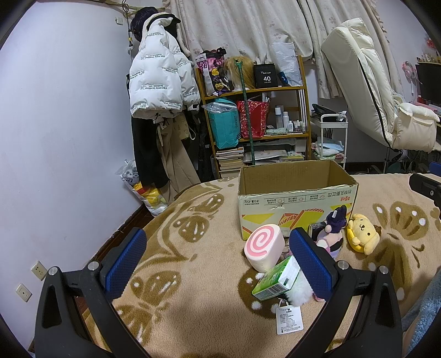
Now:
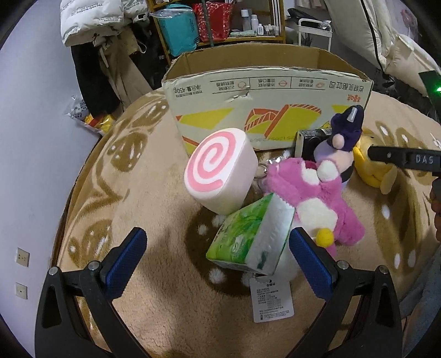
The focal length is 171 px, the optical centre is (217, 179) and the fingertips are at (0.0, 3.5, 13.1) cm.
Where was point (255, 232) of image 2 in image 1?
[282, 269]
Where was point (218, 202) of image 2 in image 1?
[263, 262]
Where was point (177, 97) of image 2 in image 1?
[245, 205]
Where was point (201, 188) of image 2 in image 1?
[254, 254]
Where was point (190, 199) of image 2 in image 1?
[242, 264]
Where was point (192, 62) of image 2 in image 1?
[247, 175]
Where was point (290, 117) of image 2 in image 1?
[305, 217]
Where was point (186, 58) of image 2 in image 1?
[243, 171]
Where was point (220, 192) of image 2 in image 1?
[264, 257]
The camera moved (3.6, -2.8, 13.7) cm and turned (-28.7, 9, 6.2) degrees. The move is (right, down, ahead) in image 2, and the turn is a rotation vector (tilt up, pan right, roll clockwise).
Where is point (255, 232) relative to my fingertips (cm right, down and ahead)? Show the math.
Match in image 1: (282, 269)
Lens distortion: too large to triangulate
Depth ~ 9.6 cm
Right of the camera ~ 2.2 cm
Down from the camera ~ 3.1 cm
From the fingertips = (right, down, depth) - fingertips = (2.2, 3.1, 9.6) - (0.0, 3.5, 13.1) = (2.2, -0.4, -3.5) cm
Between the fingers? maybe
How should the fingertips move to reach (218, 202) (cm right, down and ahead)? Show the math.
Match in image 1: (263, 262)
Lens distortion: too large to triangulate
Depth ~ 14.7 cm
Right of the camera = (x - centre x) * depth / focal length = (218 - 217) * 14.7 / 171 = 0.1 cm
Down from the camera = (y - centre y) * depth / focal length = (202 - 179) * 14.7 / 171 = 2.0 cm
From the fingertips = (right, down, depth) - fingertips = (0.1, 2.0, 14.7) - (0.0, 3.5, 13.1) = (0.1, -1.5, 1.6) cm
Between the fingers? no
